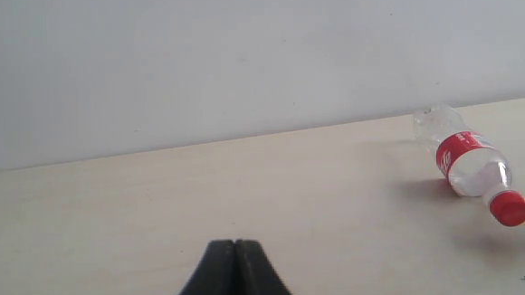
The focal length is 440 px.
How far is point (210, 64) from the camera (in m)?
0.655
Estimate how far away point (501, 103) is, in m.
0.751
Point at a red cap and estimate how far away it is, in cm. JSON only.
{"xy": [508, 205], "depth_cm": 39.9}
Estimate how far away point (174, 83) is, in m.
0.660
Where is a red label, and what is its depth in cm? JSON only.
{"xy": [465, 142], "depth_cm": 50.2}
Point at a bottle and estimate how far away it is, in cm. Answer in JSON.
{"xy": [475, 169], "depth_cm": 47.8}
